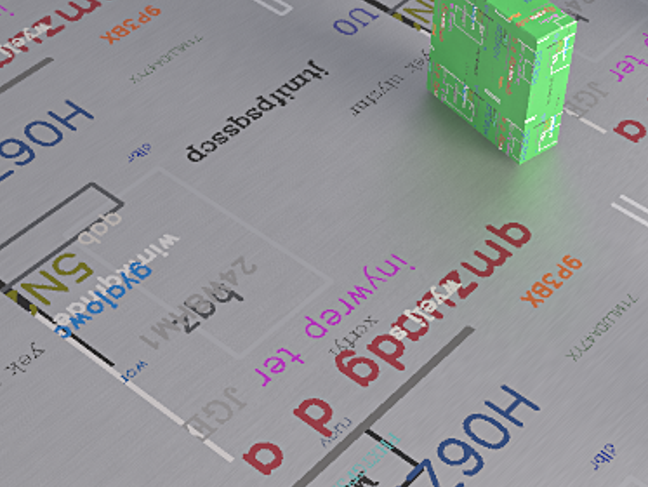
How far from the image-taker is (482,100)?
3.035 ft

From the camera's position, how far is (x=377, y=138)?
0.936 m

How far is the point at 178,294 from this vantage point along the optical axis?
2.793 ft

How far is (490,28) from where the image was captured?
89.0cm

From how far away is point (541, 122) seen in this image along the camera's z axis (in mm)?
911

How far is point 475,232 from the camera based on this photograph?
888mm
